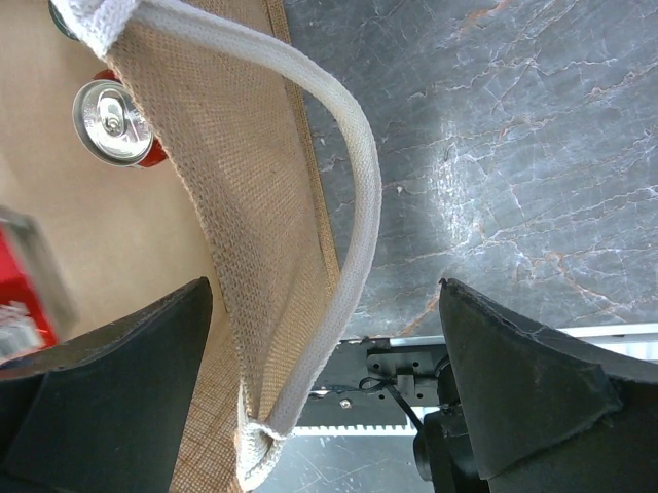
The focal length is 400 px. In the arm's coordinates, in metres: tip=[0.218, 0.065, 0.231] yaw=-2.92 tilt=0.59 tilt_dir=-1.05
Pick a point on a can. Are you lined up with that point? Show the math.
Can: at (110, 125)
Spot straight below the gripper: (374, 186)
Gap right in the picture ≈ -0.159 m
Gap up in the picture ≈ 0.056 m
Picture right, in the arm's axes = (cos(yaw), sin(yaw)) = (cos(-2.92), sin(-2.92)) = (-0.976, -0.220)
Picture up, in the arm's axes = (-sin(yaw), cos(yaw)) = (0.220, -0.976)
Move = gap right × picture right + gap up × picture up = -0.159 × (-0.976, -0.220) + 0.056 × (0.220, -0.976) = (0.168, -0.020) m
Goal = tip + move = (0.218, 0.065) + (0.168, -0.020) = (0.386, 0.045) m
Distance to move = √(0.168² + (-0.020)²) = 0.169 m
Lined up (within 0.02 m)? 0.169 ≥ 0.02, so no
